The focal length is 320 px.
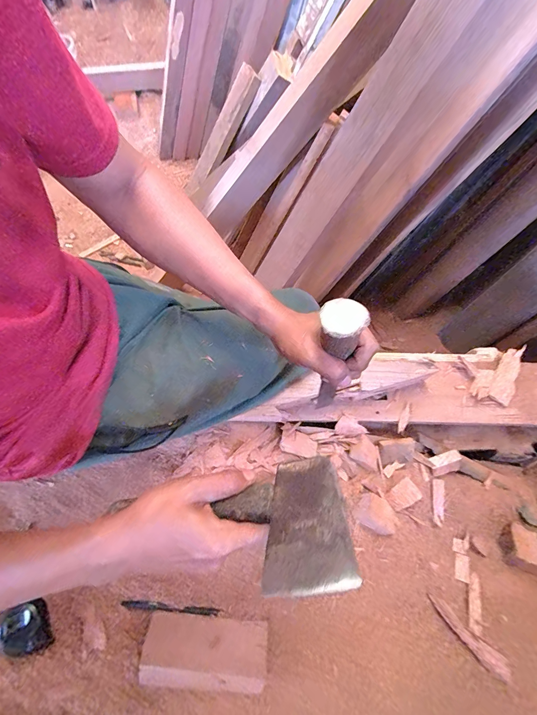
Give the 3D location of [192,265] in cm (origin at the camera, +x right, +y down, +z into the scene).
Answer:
(-8.4, -10.2, 36.1)

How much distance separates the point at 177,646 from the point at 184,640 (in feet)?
0.04

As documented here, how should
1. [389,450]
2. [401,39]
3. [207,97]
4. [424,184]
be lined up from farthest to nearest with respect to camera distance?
1. [207,97]
2. [424,184]
3. [401,39]
4. [389,450]

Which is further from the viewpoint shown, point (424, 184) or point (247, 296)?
point (424, 184)

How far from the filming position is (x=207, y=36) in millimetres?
1555

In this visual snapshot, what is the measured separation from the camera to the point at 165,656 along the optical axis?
44.8cm

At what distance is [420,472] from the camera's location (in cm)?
64.5

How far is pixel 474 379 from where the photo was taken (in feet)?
2.12

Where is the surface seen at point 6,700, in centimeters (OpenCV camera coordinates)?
(-35.0, 45.8, 43.3)

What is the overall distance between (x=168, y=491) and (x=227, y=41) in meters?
2.07

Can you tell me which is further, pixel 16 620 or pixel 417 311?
pixel 417 311

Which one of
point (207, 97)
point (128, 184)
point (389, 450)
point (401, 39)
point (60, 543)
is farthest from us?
point (207, 97)

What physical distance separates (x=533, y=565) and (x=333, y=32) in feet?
5.40

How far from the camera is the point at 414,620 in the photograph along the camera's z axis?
54.5 centimetres

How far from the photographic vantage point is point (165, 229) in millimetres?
353

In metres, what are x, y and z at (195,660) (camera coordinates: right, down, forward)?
(-0.100, 0.417, 0.447)

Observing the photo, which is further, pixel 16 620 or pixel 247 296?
pixel 16 620

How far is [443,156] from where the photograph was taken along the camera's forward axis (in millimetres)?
1033

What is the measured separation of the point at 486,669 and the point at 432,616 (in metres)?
0.09

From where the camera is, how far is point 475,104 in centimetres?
86.3

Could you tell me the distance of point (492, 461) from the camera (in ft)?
2.38

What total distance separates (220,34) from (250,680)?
227.1 centimetres

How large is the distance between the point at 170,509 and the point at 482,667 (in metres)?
0.62
